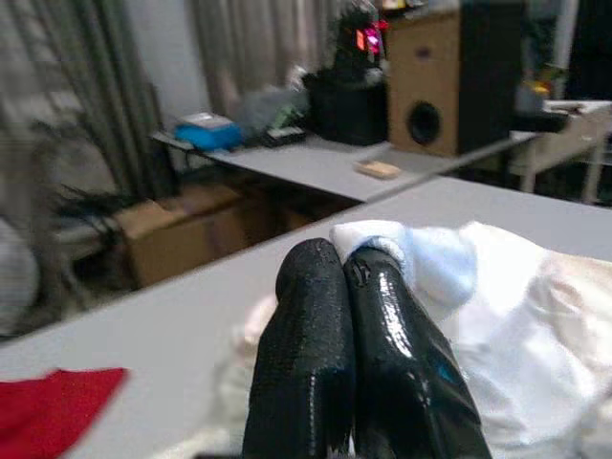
In the real scene, pixel (48, 230) and pixel (491, 296) are separated by 1066 mm, point to point.
The additional distance from the camera to pixel (575, 330), beyond pixel (344, 276), is 183 mm.
The camera sees pixel (349, 433) at a depth of 63 mm.
From the lens, pixel (10, 404) is about 338 mm away.
The camera is separated from pixel (48, 230) by 977 mm.
The distance from the camera to pixel (491, 296) comes out to 251 mm.
Along the camera's viewing axis, pixel (509, 400) is 215 mm out.
